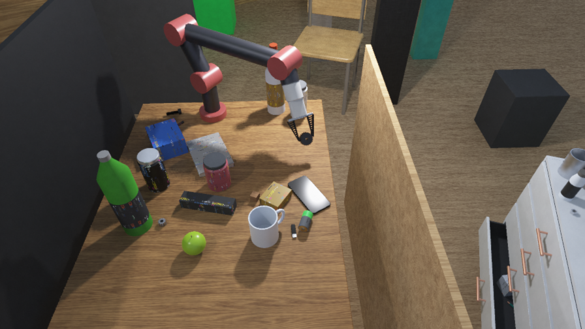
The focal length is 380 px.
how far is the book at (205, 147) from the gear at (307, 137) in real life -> Roughly 1.3 ft.
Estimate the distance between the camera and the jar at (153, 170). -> The jar at (153, 170) sits about 4.0 ft away.
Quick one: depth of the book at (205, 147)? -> Maybe 4.7 ft.
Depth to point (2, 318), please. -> The depth is 3.0 ft.
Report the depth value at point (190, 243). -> That's 3.5 ft.
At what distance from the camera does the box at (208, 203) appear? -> Maybe 4.0 ft.
